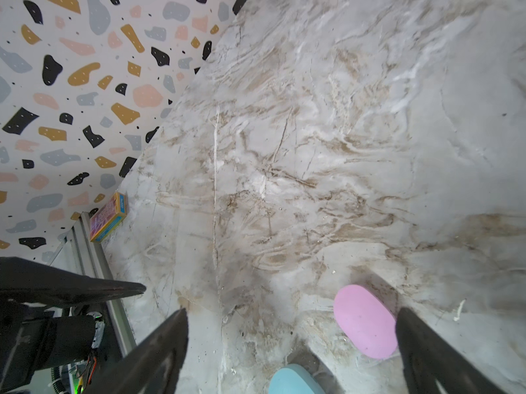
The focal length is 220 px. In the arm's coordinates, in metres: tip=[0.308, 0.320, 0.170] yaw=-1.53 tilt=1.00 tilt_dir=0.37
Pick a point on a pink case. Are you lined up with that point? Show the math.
Pink case: pixel (365, 322)
Where the gripper would land, going straight down: (353, 314)
Offset right in the picture ≈ 0.010 m
Offset up in the picture ≈ -0.006 m
Picture right, in the arm's axes = (cos(yaw), sin(yaw)) = (cos(-1.53), sin(-1.53)) = (0.041, -0.999)
Picture up, in the arm's axes = (-sin(yaw), cos(yaw)) = (0.999, 0.041)
Move = offset right × picture right + offset up × picture up = 0.010 × (0.041, -0.999) + (-0.006) × (0.999, 0.041) = (-0.006, -0.010) m
Goal = tip + move = (0.308, 0.320) + (-0.006, -0.010) = (0.302, 0.310) m
Length of the move = √((-0.006)² + (-0.010)²) = 0.012 m
Lined up (within 0.02 m)? 0.012 < 0.02, so yes
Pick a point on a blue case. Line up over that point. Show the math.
Blue case: pixel (294, 380)
Where the gripper would land, going straight down: (353, 314)
Offset right in the picture ≈ -0.060 m
Offset up in the picture ≈ -0.051 m
Picture right, in the arm's axes = (cos(yaw), sin(yaw)) = (cos(-1.53), sin(-1.53)) = (0.041, -0.999)
Picture up, in the arm's axes = (-sin(yaw), cos(yaw)) = (0.999, 0.041)
Move = offset right × picture right + offset up × picture up = -0.060 × (0.041, -0.999) + (-0.051) × (0.999, 0.041) = (-0.053, 0.058) m
Goal = tip + move = (0.308, 0.320) + (-0.053, 0.058) = (0.255, 0.378) m
Length of the move = √((-0.053)² + 0.058²) = 0.079 m
Lined up to begin with (within 0.02 m)? 0.079 ≥ 0.02, so no
